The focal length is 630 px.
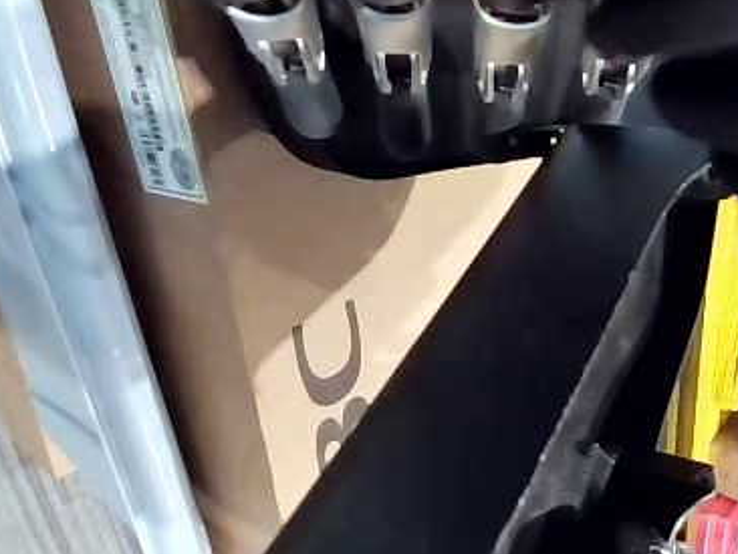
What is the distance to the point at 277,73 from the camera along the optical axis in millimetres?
151

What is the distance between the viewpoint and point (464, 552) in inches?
3.23

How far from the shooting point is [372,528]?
0.089m

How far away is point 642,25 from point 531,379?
65 mm

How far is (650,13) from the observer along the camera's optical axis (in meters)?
0.059

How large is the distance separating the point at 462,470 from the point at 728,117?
0.060m

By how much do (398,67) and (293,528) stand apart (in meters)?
0.105

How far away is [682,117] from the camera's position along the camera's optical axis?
7.2 centimetres

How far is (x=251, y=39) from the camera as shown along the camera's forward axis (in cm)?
13.7

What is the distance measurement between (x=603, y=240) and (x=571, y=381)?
0.028 meters

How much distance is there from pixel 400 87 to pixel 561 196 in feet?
0.179

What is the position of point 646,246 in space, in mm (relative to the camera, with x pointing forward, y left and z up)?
(109, -51, 6)

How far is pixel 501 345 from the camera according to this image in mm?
114

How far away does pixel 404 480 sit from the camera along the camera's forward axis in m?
0.096

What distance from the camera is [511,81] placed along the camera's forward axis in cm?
14.9

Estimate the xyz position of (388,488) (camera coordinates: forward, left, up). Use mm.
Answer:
(94, -3, -32)

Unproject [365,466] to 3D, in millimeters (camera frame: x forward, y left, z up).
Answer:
(105, 0, -31)
